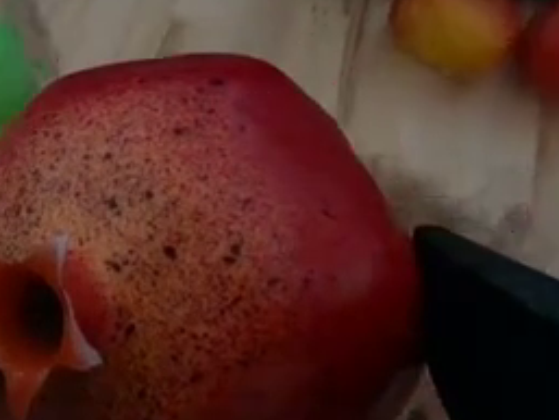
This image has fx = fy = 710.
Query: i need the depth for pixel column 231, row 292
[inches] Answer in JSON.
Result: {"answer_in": 3.3}
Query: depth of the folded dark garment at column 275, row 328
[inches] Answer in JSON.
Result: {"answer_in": null}
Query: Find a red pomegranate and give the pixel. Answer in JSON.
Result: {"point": [194, 292]}
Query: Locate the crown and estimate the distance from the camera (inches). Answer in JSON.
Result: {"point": [25, 316], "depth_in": 3.3}
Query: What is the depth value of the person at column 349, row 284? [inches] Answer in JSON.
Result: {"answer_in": null}
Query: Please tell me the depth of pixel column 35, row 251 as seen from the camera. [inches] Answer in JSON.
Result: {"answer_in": 3.2}
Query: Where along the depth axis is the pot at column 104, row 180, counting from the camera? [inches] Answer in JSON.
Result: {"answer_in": null}
